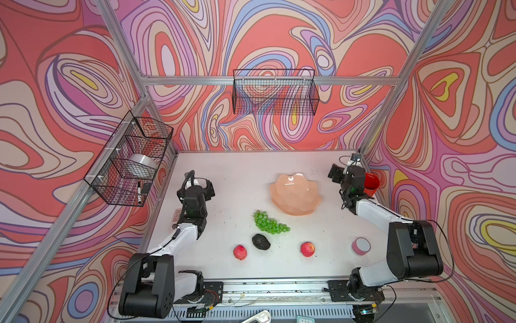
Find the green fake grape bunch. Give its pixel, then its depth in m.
(262, 221), 0.878 m
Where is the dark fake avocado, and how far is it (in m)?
(259, 240), 0.828 m
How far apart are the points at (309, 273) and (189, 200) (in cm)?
56.2
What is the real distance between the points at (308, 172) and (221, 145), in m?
0.563
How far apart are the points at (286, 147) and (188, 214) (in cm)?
78.6
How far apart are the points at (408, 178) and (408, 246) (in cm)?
56.7
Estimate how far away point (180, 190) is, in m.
0.786
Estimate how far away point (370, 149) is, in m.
1.210
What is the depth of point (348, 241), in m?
0.883
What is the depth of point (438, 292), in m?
0.754
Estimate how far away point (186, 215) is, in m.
0.686
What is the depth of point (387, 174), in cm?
103.7
